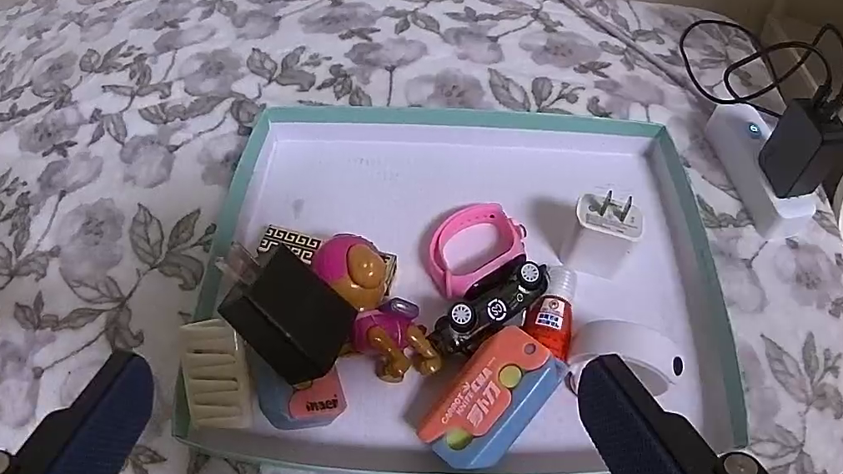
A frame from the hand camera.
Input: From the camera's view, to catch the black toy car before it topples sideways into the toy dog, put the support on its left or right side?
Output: Left.
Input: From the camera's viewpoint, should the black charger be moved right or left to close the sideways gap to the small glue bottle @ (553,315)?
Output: Left.
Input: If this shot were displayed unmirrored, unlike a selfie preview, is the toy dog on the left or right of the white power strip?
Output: Left.
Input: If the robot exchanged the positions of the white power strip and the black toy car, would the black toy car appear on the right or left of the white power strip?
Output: Right.
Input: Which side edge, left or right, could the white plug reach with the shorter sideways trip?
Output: Right.
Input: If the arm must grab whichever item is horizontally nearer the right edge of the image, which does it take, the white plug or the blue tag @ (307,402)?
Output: The white plug.
